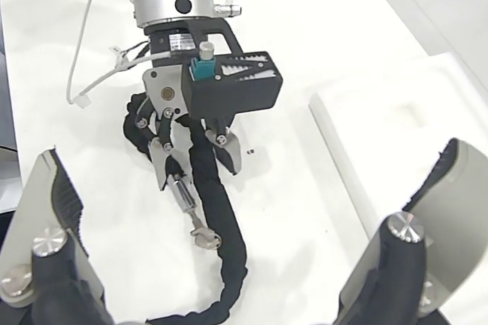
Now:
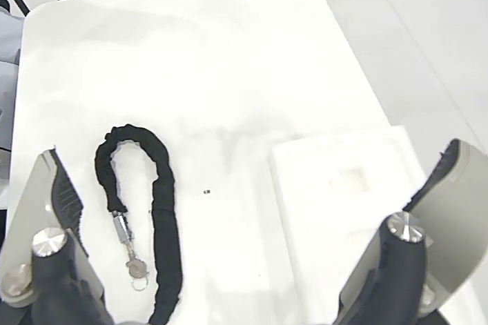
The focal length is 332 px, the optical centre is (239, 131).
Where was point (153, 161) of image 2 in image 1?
[185, 126]
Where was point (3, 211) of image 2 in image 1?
[8, 213]
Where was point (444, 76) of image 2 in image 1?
[435, 19]
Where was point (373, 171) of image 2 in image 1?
[426, 104]
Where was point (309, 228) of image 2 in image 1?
[374, 172]
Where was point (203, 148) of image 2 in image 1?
hidden
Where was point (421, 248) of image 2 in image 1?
on the gripper
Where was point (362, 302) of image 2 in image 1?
on the gripper
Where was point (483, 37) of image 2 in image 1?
out of view
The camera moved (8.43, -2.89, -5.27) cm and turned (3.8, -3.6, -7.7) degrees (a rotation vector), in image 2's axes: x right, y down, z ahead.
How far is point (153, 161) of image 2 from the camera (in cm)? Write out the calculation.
Same point in image 1: (185, 126)
Lens distortion: small
With the camera's turn undone = (185, 126) rotated by (-3.8, 3.6, 7.7) degrees = (206, 142)
Disparity in x = 206 − 153 = 53 px
Pixels from centre = 206 − 239 = -33 px
Depth = (focal length × move right − pixels from centre × move ahead) ÷ disparity = (332 × 8.43 − (-33) × (-5.27)) ÷ 53 = (2798.76 − 173.91) ÷ 53 = 2624.85 ÷ 53 = 49.5 cm
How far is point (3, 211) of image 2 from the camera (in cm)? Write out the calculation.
Same point in image 1: (8, 213)
Lens distortion: too large to triangulate
Depth by eye ≈ 73.6 cm
